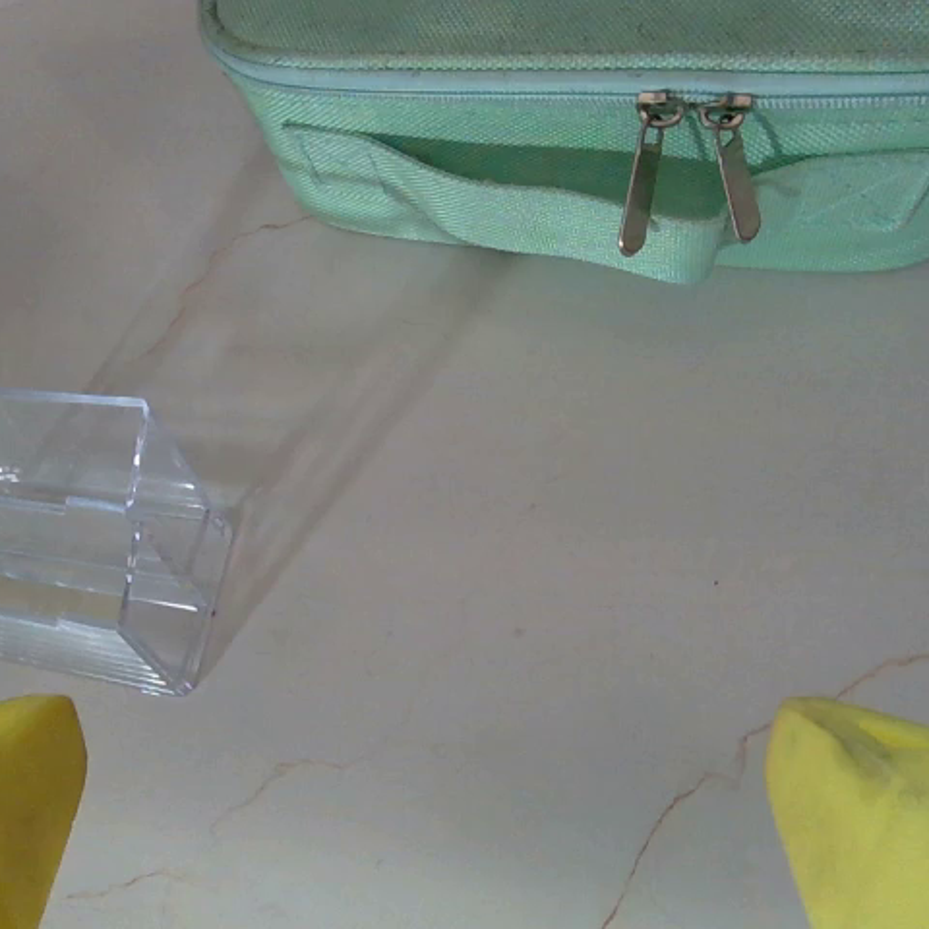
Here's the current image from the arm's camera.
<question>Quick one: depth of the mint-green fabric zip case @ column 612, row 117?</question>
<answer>approx. 205mm</answer>
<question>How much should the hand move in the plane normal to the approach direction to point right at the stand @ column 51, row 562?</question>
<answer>left by 142mm and down by 91mm</answer>
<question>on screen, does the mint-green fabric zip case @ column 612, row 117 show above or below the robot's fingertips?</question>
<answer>above</answer>
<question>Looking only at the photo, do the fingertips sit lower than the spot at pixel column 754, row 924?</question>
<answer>no</answer>
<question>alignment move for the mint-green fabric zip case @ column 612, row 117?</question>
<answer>right by 51mm and up by 64mm</answer>
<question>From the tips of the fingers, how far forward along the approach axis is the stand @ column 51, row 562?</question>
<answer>approx. 171mm</answer>
